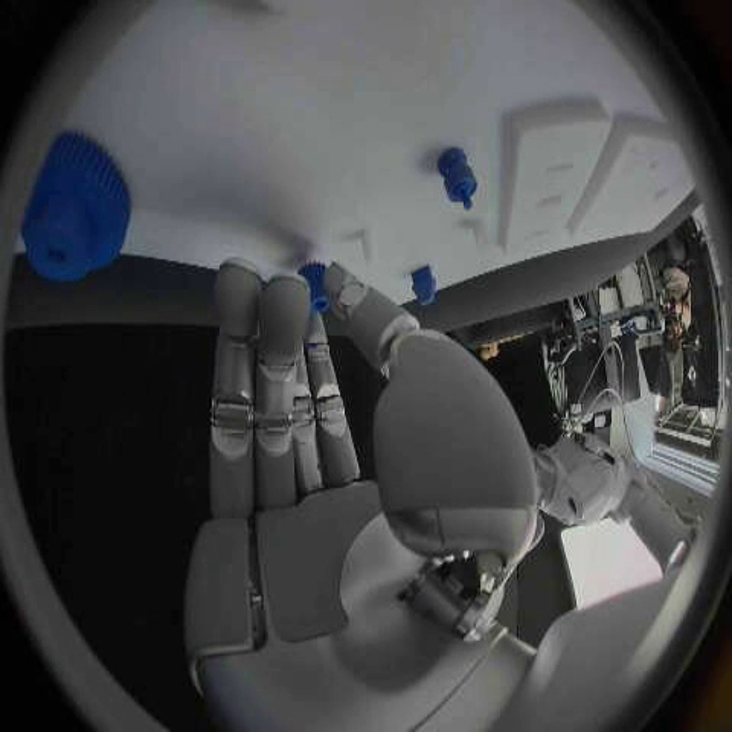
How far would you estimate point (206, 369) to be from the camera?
416mm

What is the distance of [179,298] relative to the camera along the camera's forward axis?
127 mm

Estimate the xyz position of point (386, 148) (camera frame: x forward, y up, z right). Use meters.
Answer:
(0.064, 0.069, 0.010)

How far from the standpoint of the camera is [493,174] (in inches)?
2.91

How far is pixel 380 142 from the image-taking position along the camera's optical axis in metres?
0.061

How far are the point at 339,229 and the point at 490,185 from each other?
0.087 meters

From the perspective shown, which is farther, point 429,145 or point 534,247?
point 534,247

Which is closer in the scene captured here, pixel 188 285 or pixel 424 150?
pixel 424 150

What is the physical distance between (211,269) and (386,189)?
117mm

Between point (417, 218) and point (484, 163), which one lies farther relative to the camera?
point (417, 218)

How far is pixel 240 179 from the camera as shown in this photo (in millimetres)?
62

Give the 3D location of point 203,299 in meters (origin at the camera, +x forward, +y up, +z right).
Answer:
(0.143, 0.045, -0.134)

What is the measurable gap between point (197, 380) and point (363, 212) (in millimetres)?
491

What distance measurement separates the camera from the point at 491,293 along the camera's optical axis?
0.294 metres

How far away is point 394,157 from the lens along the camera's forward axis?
0.225 ft

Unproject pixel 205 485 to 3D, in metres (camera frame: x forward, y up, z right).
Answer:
(0.357, -0.220, -0.352)

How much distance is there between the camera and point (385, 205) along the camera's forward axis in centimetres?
9.5

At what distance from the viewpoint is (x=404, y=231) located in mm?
118

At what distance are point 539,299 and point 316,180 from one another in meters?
0.523

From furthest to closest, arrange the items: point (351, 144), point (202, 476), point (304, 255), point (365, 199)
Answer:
1. point (202, 476)
2. point (304, 255)
3. point (365, 199)
4. point (351, 144)

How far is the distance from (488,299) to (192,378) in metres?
0.640

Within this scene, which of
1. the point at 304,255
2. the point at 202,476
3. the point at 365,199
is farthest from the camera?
the point at 202,476

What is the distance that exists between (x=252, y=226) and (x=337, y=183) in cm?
4.7
